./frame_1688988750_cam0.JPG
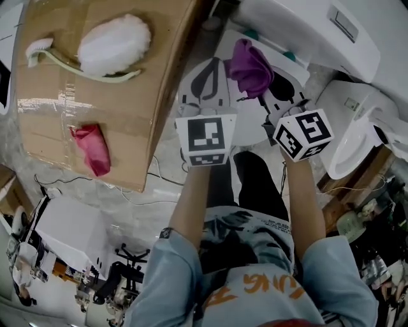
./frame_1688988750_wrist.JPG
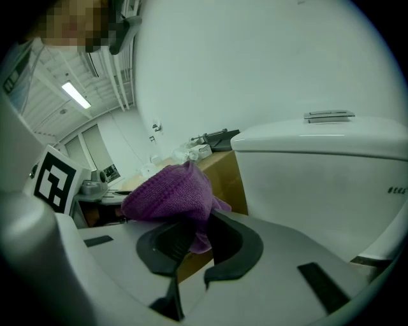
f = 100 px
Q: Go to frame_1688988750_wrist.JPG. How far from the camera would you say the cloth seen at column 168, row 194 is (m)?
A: Approx. 0.080 meters
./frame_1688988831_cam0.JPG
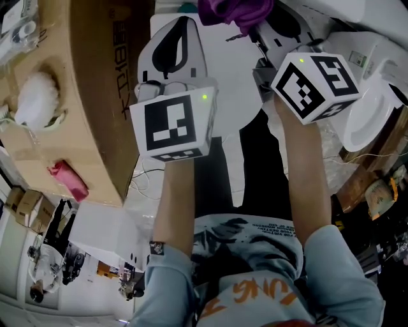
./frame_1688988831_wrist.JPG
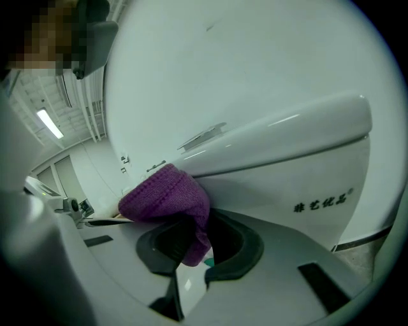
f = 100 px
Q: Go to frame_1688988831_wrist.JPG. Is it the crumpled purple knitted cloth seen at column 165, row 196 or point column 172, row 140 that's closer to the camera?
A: The crumpled purple knitted cloth seen at column 165, row 196
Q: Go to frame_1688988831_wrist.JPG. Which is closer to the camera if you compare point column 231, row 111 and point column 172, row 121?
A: Point column 231, row 111
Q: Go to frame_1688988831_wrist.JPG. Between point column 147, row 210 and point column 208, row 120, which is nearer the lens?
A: Point column 147, row 210
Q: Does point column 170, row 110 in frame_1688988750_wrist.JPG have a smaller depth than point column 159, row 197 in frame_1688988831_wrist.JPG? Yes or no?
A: No
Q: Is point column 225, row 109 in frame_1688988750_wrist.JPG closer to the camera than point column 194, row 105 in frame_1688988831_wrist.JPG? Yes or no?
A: No
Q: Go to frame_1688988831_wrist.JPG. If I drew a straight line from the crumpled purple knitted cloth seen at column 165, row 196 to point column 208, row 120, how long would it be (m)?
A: Approx. 0.270 meters
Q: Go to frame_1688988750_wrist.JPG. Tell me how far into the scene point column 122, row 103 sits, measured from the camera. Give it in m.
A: Approx. 1.961 meters
